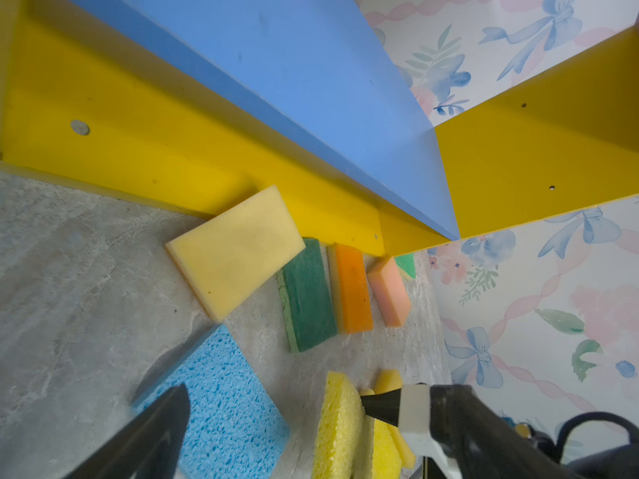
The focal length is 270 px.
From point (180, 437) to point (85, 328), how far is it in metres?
0.128

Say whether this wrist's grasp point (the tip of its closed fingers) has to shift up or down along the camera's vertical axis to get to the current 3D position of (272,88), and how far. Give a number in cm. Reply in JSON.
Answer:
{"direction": "up", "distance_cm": 12.2}

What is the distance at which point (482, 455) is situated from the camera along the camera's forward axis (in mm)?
74

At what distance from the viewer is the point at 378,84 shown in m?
0.284

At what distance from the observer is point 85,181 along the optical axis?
0.573 feet

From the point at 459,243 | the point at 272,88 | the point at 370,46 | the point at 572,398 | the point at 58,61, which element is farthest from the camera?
the point at 459,243

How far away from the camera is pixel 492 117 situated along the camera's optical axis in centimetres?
43.9

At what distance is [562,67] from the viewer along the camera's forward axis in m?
0.392

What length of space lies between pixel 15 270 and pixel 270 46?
182 millimetres

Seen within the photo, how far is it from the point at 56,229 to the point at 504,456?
239 millimetres

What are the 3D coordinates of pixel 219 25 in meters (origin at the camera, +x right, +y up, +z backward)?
(-0.042, 0.083, -0.113)

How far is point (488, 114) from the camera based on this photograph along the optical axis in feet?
1.455

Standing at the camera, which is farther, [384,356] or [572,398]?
[572,398]

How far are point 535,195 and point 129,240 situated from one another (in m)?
0.497

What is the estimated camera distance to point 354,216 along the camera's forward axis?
0.458 m

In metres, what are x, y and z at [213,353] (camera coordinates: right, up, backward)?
(-0.084, -0.085, -0.210)

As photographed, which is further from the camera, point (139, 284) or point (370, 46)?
point (370, 46)

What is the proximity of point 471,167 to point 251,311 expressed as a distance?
0.409 m

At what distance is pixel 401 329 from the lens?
1.732 ft

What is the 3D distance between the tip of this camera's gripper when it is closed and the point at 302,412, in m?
0.225

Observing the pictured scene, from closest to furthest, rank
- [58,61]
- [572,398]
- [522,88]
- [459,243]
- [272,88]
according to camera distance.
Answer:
1. [272,88]
2. [58,61]
3. [522,88]
4. [572,398]
5. [459,243]

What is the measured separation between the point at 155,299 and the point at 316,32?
0.214 meters

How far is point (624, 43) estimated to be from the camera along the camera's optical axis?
14.05 inches

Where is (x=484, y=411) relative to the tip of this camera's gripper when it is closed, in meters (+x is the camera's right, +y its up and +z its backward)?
(0.050, 0.007, 0.016)

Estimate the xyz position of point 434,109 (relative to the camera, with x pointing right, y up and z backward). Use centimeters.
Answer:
(31.0, 32.7, -73.4)

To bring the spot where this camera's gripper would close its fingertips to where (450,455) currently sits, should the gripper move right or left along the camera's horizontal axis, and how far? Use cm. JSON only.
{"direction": "right", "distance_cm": 7.9}

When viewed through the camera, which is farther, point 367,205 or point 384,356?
point 367,205
